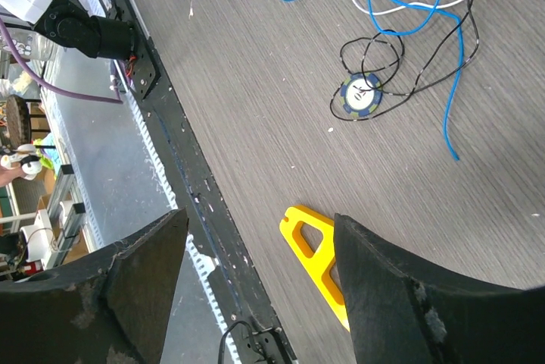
How wide does the hand have to open to take the poker chip in cm? Leave out the unit. 3.9
Could you estimate how far the poker chip is from the camera in cm? Leave out the unit. 29.5
